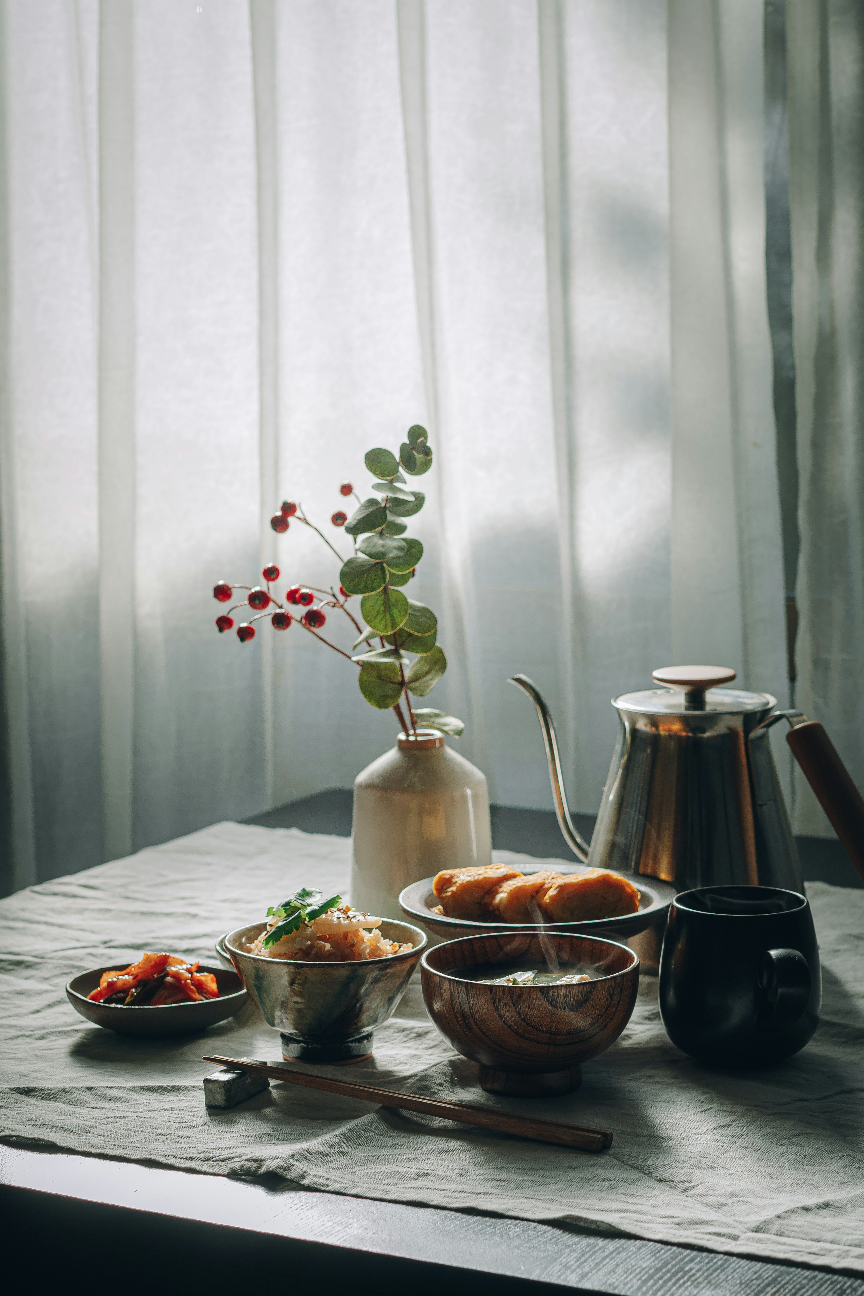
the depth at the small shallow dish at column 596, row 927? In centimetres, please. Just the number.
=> 105
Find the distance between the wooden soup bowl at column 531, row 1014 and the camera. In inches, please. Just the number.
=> 36
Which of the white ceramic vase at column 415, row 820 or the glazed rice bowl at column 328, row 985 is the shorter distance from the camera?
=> glazed rice bowl
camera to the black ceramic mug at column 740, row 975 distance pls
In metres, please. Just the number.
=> 0.97
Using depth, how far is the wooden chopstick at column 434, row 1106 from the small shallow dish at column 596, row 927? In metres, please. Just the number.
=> 0.17
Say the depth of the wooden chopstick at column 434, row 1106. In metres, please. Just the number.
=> 0.93
